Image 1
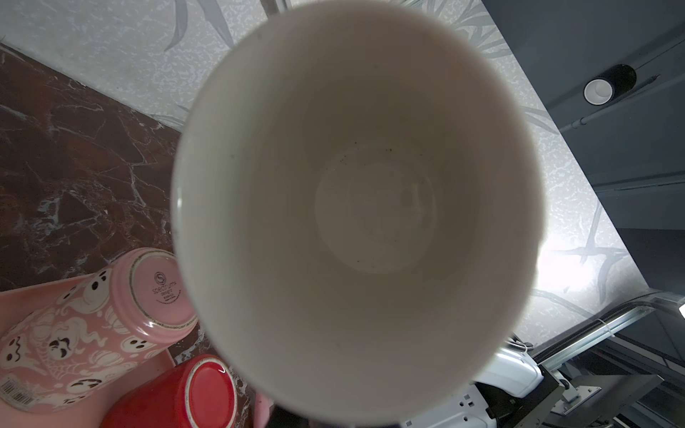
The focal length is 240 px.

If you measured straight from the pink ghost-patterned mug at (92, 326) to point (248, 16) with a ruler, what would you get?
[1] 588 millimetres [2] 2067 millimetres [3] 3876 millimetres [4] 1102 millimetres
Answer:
[1]
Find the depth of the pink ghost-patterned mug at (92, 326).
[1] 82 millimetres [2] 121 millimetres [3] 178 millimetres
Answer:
[3]
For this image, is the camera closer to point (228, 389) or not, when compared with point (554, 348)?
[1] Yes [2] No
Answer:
[1]
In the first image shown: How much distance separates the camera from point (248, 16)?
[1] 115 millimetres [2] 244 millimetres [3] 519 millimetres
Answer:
[3]
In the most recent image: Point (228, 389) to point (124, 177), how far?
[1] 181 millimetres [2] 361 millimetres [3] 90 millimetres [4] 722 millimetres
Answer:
[2]
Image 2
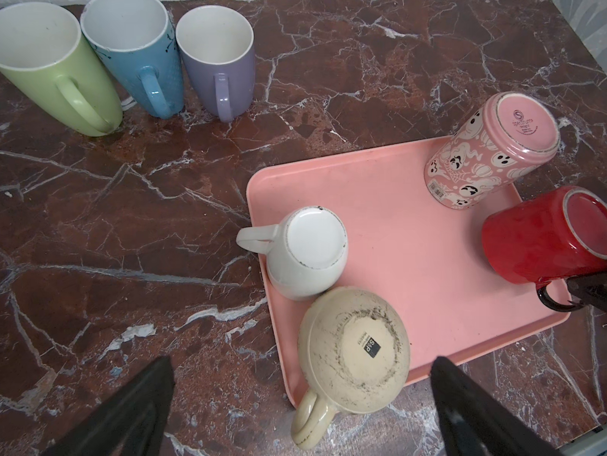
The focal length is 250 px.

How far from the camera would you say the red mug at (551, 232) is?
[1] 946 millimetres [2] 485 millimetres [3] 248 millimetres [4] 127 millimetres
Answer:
[3]
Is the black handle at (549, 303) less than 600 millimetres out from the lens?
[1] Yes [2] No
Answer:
[1]
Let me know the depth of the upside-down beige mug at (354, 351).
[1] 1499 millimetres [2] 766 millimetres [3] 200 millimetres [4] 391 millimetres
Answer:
[3]
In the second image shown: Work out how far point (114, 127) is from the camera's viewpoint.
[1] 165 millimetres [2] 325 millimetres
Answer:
[2]
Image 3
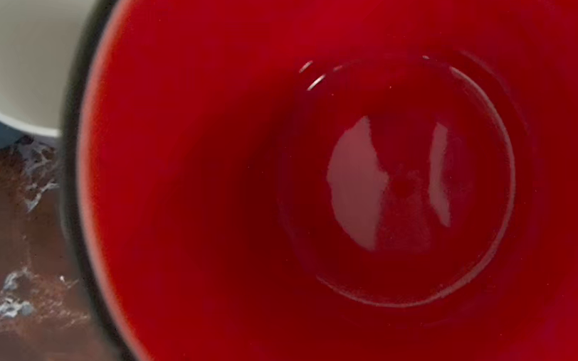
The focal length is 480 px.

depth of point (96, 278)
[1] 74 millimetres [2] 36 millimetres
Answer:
[1]
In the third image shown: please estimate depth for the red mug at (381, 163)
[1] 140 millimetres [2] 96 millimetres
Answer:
[1]
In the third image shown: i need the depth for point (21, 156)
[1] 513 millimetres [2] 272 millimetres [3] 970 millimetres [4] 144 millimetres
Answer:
[2]
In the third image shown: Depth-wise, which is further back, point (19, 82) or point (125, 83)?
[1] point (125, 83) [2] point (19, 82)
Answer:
[2]
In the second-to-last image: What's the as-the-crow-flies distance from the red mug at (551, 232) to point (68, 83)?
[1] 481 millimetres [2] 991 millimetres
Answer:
[1]
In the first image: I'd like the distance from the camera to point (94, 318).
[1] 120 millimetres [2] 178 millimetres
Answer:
[2]
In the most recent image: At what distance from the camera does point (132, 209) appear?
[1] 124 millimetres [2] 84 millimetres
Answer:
[2]
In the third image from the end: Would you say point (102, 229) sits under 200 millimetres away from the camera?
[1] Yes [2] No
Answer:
[2]
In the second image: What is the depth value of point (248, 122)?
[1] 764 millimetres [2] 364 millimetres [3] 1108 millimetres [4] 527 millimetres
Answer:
[2]
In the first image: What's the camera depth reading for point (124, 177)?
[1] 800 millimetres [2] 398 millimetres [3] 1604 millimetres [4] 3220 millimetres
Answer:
[2]
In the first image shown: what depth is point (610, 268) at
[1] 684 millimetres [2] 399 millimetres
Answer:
[1]
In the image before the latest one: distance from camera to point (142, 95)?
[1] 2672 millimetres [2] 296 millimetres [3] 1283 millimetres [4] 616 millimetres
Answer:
[2]
